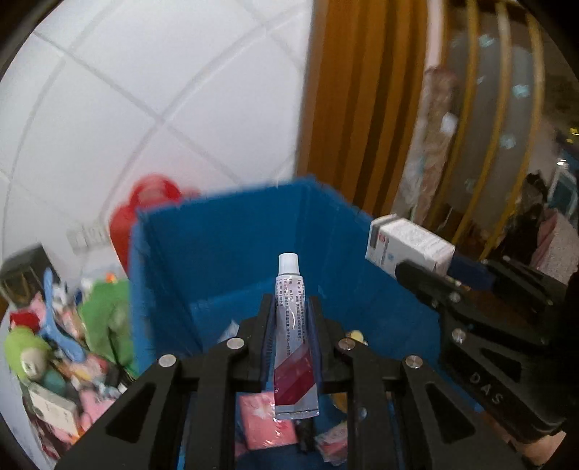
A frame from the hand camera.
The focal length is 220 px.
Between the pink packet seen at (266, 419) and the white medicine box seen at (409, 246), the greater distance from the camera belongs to the pink packet.
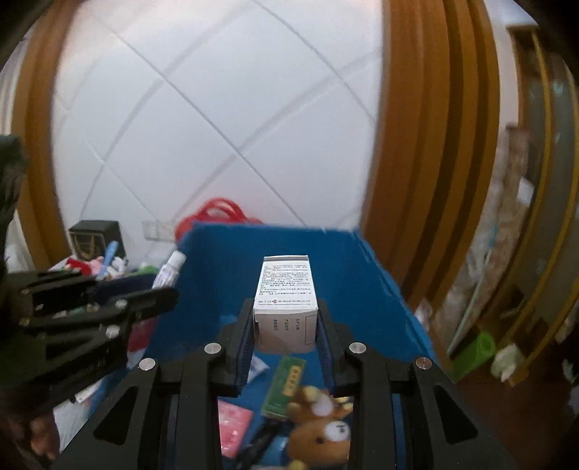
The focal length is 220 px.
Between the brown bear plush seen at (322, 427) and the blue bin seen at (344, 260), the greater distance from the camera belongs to the blue bin.
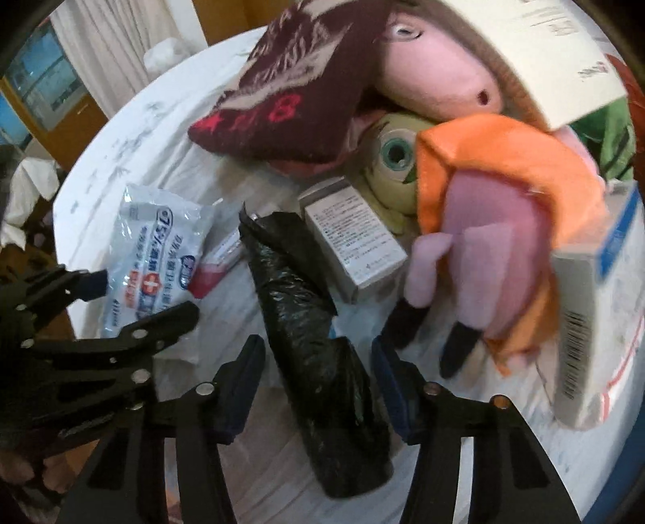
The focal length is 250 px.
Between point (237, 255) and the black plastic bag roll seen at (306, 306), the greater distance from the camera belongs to point (237, 255).
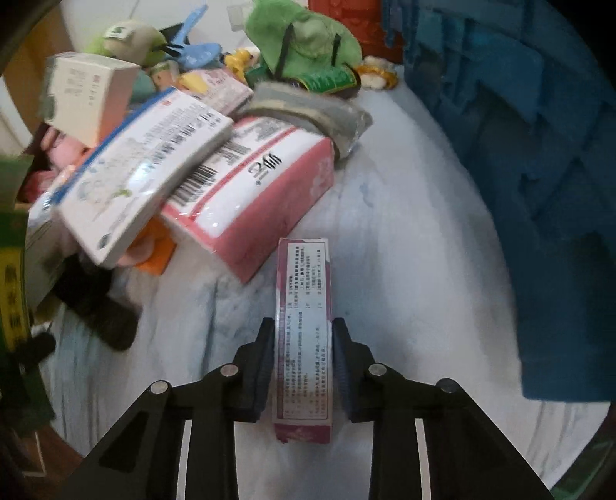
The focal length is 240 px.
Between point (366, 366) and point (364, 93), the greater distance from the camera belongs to point (364, 93).
